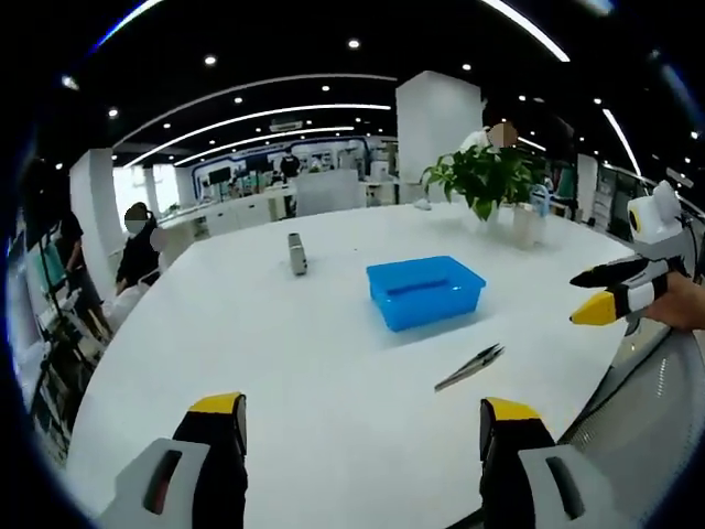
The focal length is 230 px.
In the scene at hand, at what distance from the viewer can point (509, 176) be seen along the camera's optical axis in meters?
0.554

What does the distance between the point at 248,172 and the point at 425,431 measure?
5.607m

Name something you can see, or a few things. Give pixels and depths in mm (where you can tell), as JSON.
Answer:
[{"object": "blue rectangular container", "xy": [424, 290]}, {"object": "potted plant", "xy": [484, 176], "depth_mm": 564}]

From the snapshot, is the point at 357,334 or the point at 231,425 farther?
the point at 357,334

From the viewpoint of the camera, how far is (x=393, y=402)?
8.97 inches

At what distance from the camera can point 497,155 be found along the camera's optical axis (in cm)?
56.8

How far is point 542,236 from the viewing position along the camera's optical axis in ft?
2.145

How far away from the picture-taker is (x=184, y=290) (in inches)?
19.08

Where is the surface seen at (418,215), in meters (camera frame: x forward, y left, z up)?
(0.936, -0.225, 0.290)

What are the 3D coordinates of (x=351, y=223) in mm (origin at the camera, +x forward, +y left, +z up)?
(878, 50, 235)

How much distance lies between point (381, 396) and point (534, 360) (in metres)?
0.216

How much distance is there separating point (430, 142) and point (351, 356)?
3.334m

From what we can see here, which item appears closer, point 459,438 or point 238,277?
point 459,438

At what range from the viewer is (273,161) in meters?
4.397

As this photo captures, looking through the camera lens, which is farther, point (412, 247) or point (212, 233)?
point (212, 233)

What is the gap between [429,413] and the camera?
210mm

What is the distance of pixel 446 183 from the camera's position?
28.23 inches

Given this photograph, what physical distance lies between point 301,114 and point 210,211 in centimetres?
347.6
